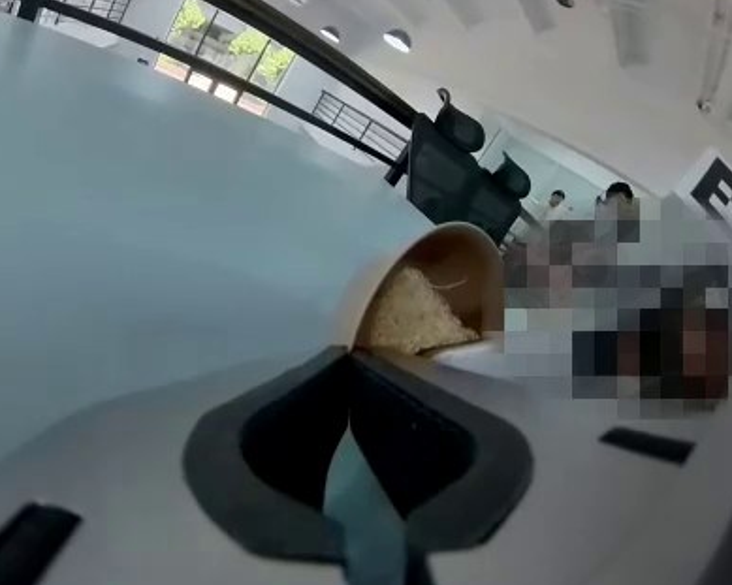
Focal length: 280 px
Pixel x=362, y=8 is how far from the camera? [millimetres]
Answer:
Approximately 3772 millimetres.
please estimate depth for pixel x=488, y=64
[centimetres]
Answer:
Roughly 366.4 centimetres from the viewpoint.
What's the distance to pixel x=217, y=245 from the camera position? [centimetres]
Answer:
Looks like 19.6 centimetres.
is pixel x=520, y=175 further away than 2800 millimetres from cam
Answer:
no
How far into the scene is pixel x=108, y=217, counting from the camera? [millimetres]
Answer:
141 millimetres from the camera.
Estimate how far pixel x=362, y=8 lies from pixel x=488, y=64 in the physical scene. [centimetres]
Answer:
Around 280.0 centimetres, point to point.
